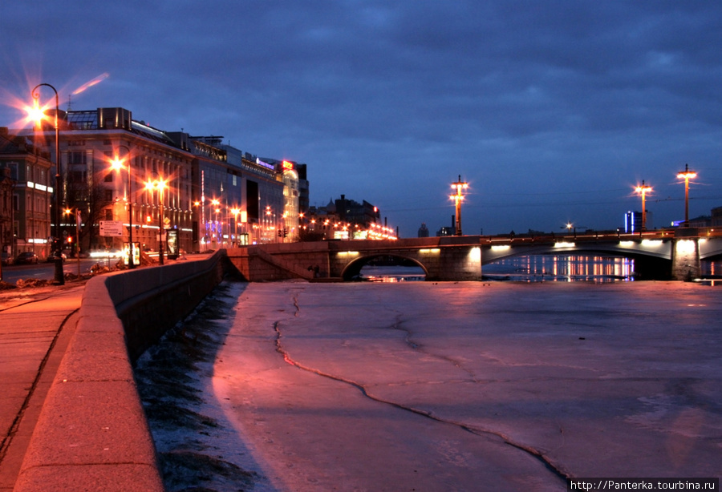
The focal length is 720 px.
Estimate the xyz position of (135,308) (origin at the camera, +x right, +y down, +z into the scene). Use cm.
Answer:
(-485, 134, 1562)

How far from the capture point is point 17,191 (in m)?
72.9

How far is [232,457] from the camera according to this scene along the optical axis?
9.75 m

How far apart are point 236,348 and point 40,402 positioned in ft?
47.0

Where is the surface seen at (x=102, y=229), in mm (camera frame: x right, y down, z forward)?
(-15292, -972, 42812)

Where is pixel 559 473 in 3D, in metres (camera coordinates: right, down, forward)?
(2.80, 3.21, 10.21)

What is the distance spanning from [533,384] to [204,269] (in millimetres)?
24674

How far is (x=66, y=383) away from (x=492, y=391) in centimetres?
1074

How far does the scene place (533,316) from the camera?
33438mm

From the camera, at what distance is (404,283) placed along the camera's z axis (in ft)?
237

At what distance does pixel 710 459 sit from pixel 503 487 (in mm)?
3337

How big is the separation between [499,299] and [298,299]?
1298 cm

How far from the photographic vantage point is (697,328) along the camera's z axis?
2747 centimetres

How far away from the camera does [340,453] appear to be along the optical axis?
10742 mm

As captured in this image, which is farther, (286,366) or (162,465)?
(286,366)

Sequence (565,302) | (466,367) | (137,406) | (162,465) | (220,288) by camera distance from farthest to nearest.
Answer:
(220,288) > (565,302) > (466,367) > (162,465) > (137,406)

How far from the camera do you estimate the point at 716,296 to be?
47.5m

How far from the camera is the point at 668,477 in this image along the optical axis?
987cm

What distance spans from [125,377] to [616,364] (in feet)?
49.5

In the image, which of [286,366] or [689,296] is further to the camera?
[689,296]

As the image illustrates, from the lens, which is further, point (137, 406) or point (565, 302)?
point (565, 302)

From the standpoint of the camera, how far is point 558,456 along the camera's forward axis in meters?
10.9

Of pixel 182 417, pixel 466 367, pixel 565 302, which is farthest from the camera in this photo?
pixel 565 302
